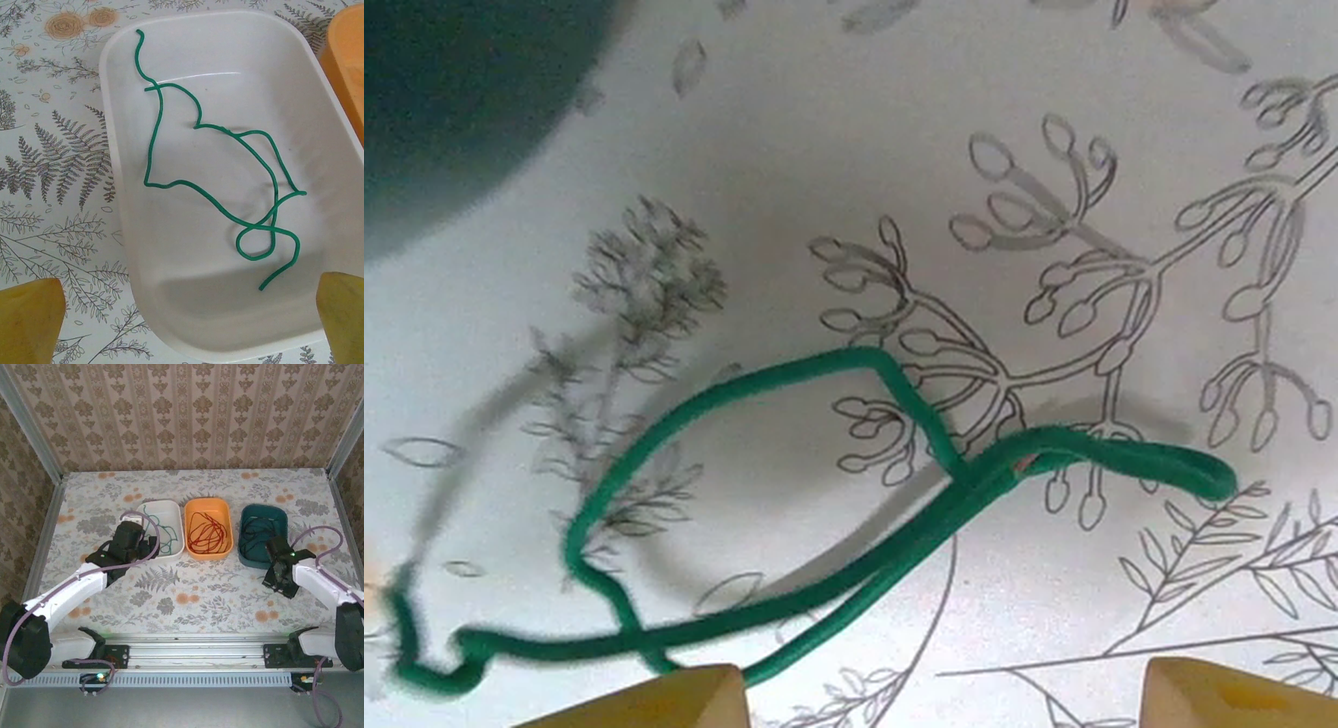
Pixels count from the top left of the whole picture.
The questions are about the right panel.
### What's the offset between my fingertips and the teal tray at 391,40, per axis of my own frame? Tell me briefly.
Looks like 6.6 cm to the left, 6.7 cm up and 3.8 cm forward.

